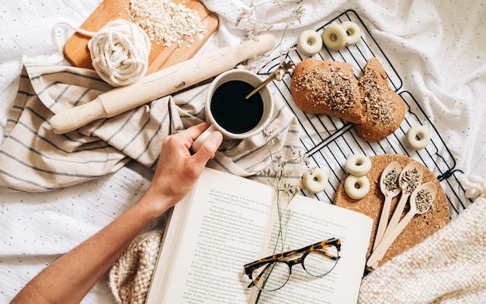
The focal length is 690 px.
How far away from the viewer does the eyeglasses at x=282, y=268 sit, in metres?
0.98 metres

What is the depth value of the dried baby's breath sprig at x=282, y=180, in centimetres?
100 centimetres

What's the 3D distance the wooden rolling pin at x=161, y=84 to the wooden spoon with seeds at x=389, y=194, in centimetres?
37 centimetres

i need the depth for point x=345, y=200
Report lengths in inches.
40 inches

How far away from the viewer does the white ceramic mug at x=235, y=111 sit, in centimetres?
94 centimetres

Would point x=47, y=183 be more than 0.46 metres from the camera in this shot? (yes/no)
yes

